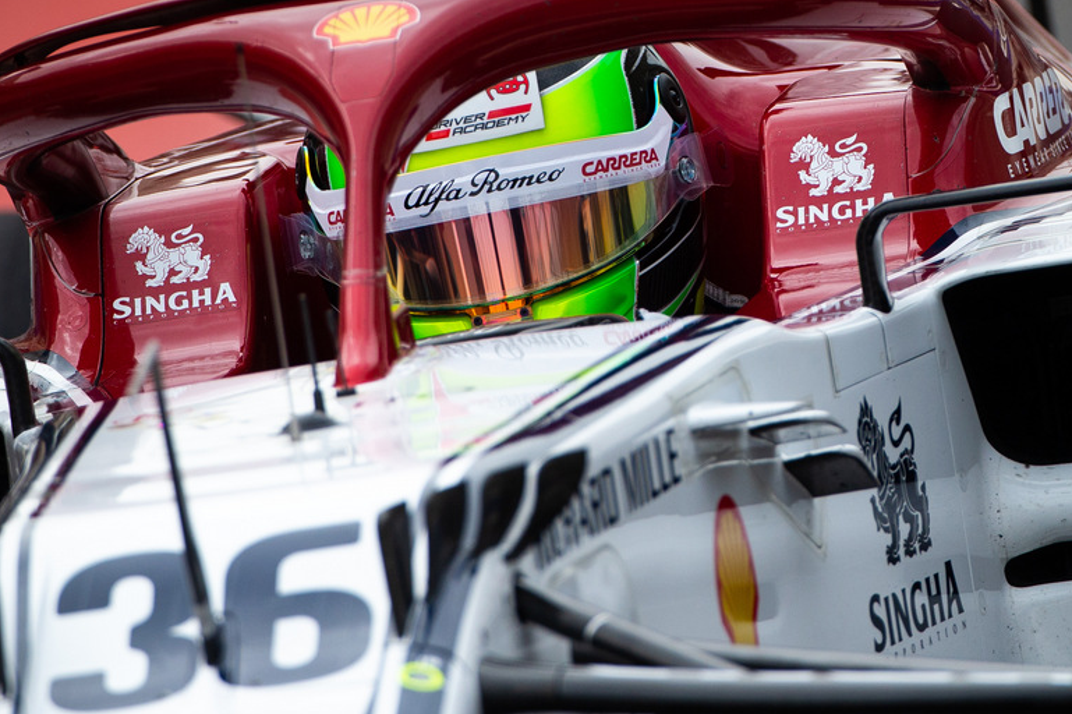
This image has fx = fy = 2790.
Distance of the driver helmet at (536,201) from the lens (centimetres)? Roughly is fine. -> About 196cm.
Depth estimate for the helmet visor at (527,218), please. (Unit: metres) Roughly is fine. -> 1.96m or so.
